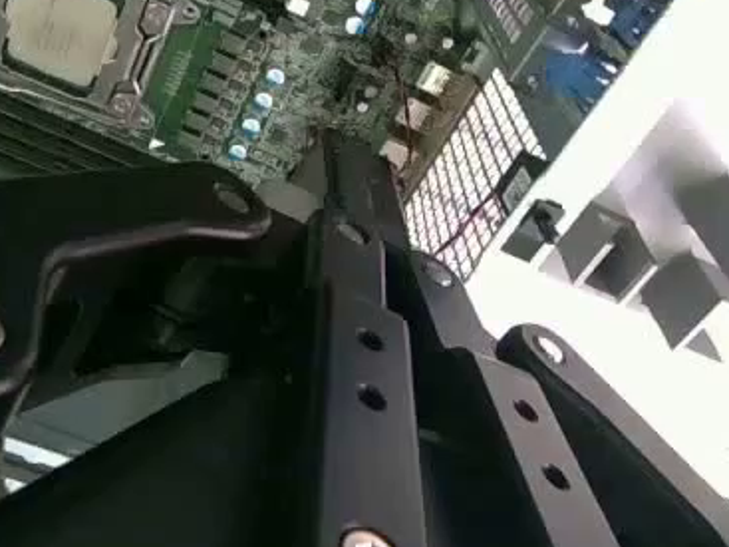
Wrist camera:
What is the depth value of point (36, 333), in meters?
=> 0.075 meters
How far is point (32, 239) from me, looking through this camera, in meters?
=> 0.085 meters
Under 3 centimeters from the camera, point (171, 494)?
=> No
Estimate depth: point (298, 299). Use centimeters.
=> 10.7 centimeters
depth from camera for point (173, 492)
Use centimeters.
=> 7.3 centimeters
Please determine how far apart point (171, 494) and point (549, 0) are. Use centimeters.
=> 20.0 centimeters
